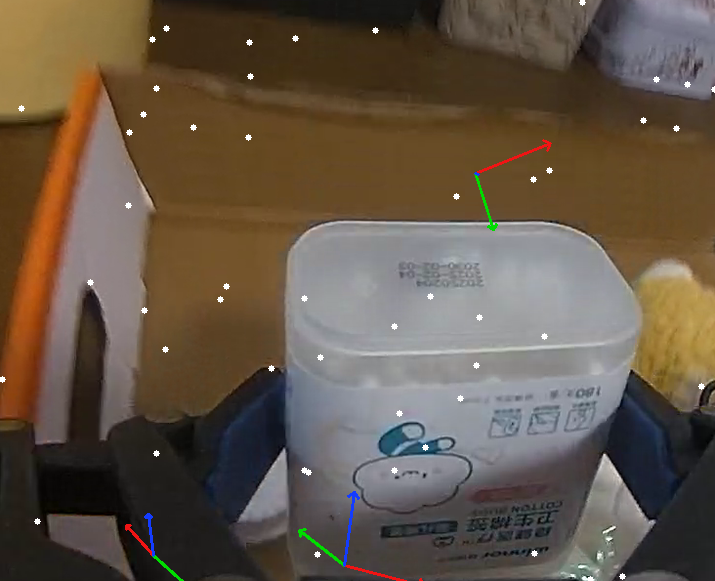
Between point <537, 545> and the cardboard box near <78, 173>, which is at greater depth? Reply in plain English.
Of point <537, 545> and the cardboard box near <78, 173>, the camera is farther from the cardboard box near <78, 173>.
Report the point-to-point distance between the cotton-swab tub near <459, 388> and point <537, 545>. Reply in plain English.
Taking depth into account, the cotton-swab tub near <459, 388> and point <537, 545> are 4.7 centimeters apart.
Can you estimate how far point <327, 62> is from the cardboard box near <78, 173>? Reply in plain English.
The cardboard box near <78, 173> and point <327, 62> sit about 23.6 centimeters from each other.
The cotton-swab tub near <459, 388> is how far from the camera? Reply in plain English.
The camera depth at the cotton-swab tub near <459, 388> is 11.1 centimeters.
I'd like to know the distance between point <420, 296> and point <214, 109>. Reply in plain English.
The estimated distance from point <214, 109> to point <420, 296> is 17.0 centimeters.
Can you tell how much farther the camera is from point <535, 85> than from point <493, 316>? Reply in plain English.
Relative to point <493, 316>, point <535, 85> is further back by 33.1 centimeters.
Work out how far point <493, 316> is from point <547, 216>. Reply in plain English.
The direct distance between point <493, 316> and point <547, 216> works out to 22.3 centimeters.
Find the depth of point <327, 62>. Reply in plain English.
From the lens, point <327, 62> is about 41.2 centimeters away.
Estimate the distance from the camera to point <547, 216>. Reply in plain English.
The distance from the camera to point <547, 216> is 32.4 centimeters.
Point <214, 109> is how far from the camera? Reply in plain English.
Point <214, 109> is at a depth of 26.0 centimeters.
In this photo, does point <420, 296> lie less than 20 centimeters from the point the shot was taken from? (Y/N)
Y
